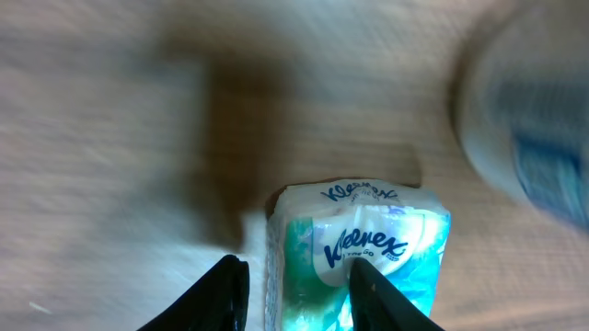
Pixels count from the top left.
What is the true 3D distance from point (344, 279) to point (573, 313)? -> 13 cm.
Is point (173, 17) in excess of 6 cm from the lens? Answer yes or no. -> Yes.
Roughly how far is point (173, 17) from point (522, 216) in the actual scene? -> 14 cm.
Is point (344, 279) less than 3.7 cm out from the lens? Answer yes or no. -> No.
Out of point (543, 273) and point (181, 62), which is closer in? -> Point (181, 62).
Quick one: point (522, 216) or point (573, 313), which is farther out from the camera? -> Point (573, 313).
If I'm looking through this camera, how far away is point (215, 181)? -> 10 cm.
